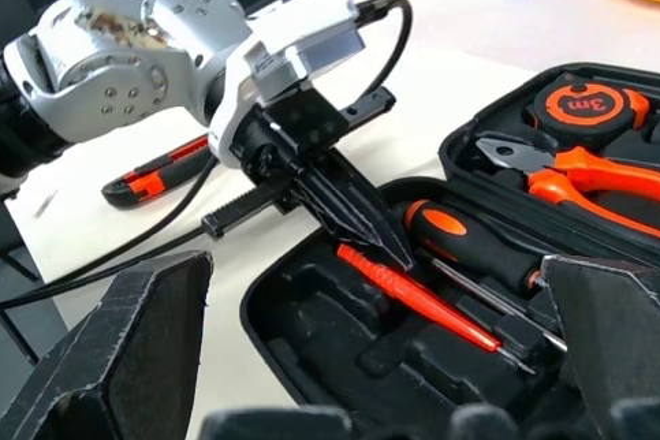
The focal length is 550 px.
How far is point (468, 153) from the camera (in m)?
0.331
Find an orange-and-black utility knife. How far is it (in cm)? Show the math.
Position in the image: (164, 170)
Edge pixels: (151, 160), (166, 190)
Size in the image = sqrt((166 - 151)^2 + (190 - 160)^2) = 34 px
Real size ≈ 2.8 cm
Depth = focal length * real size / size in the image = 550 * 2.8 / 34 = 45.3 cm
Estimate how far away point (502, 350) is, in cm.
22.4
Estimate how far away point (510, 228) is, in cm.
27.0
